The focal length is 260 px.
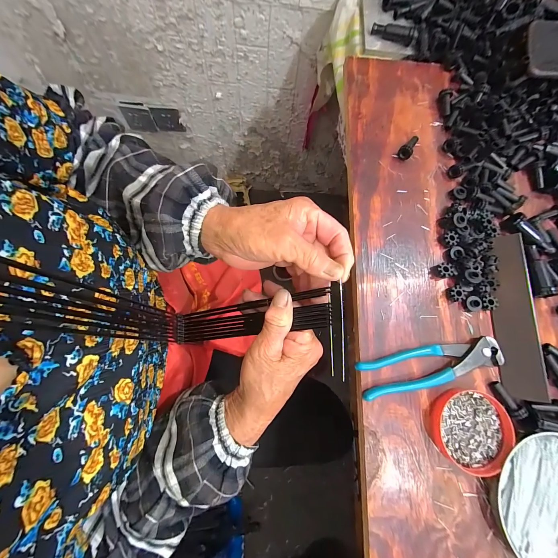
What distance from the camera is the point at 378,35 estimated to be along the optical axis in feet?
1.379

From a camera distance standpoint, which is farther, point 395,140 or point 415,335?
point 395,140

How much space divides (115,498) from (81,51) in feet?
3.004

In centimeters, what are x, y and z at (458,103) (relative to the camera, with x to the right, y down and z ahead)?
(26.0, -25.5, 37.3)

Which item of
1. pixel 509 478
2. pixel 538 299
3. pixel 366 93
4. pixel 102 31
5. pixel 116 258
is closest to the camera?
pixel 116 258

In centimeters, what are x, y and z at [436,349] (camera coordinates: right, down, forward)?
(17.9, 8.0, 29.3)

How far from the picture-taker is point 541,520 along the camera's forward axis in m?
0.262

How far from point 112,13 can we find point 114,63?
0.407 ft

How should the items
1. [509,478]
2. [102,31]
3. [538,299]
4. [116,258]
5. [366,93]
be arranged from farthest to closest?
[102,31] → [366,93] → [538,299] → [509,478] → [116,258]

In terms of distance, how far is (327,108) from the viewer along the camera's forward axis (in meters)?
0.757

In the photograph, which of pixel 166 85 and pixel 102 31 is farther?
pixel 166 85

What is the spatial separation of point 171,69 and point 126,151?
62.1 cm

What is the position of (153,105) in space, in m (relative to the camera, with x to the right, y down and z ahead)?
(-0.375, -0.519, 0.771)

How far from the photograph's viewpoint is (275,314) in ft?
0.777

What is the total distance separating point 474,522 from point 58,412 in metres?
0.395

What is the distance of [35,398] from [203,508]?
19.9 cm

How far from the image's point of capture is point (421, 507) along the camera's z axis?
0.871ft

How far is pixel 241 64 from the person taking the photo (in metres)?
0.651

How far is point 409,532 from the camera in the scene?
0.259 meters

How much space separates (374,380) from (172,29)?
0.817 m

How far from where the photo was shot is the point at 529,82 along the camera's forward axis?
0.367 metres

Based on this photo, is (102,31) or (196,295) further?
(102,31)

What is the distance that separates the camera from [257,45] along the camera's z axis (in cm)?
60.5
